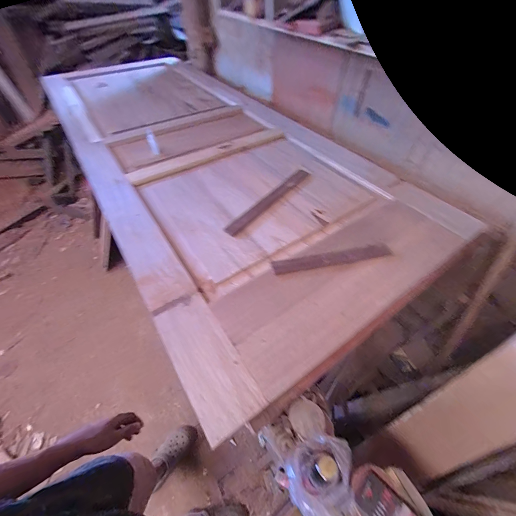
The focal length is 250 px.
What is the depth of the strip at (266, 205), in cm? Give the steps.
Endpoints: (227, 233), (307, 171)
True span: about 29.6 cm
Apparent span = sqrt((307 - 227)^2 + (233 - 171)^2) = 101 px
Distance from the camera = focal length * true span / apparent span = 250 * 29.6 / 101 = 73.3 cm
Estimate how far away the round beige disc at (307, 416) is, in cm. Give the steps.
Endpoints: (299, 398), (315, 436)
True span: about 9.8 cm
Apparent span = sqrt((315 - 299)^2 + (436 - 398)^2) = 41 px
Distance from the camera = focal length * true span / apparent span = 250 * 9.8 / 41 = 59.8 cm
